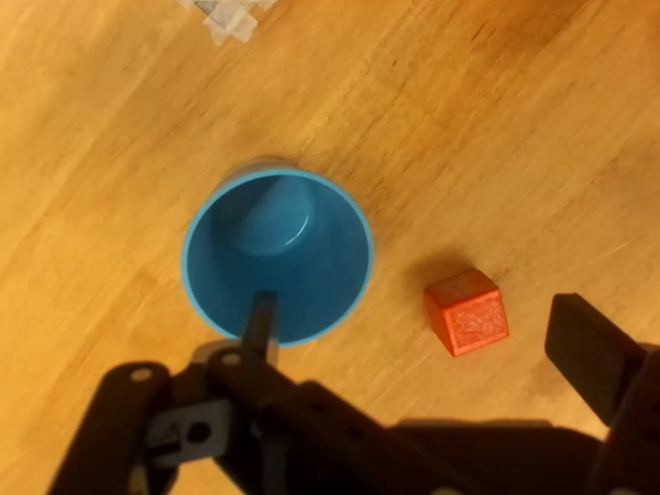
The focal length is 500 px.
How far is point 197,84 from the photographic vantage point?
0.825 feet

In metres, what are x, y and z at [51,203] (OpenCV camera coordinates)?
(-0.144, -0.023, 0.258)

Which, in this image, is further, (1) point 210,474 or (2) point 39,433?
(1) point 210,474

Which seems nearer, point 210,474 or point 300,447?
point 300,447

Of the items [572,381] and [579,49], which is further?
[579,49]

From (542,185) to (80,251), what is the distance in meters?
0.268

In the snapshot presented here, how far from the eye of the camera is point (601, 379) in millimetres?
133

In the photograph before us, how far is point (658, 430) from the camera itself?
3.43 inches

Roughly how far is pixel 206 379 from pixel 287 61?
19.0cm

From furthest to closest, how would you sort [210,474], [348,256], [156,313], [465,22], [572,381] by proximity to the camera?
[210,474] → [156,313] → [465,22] → [348,256] → [572,381]

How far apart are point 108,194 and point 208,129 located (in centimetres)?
6.3

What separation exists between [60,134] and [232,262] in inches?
4.17

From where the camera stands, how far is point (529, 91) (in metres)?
0.286

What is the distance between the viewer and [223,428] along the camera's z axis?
115 mm

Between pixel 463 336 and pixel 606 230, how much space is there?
0.119 metres

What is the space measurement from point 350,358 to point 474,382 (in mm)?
92

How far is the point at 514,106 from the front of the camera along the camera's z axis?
0.942 ft

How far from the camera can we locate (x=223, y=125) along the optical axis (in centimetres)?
26.0

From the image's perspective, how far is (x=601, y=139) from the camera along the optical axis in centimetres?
30.5

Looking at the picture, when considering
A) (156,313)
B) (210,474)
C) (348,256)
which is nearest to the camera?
(348,256)

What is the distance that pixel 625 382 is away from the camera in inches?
4.91

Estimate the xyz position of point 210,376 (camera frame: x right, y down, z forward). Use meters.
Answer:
(-0.026, 0.029, 0.111)

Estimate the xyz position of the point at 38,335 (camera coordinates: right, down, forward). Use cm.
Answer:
(-16.5, 5.0, 28.1)
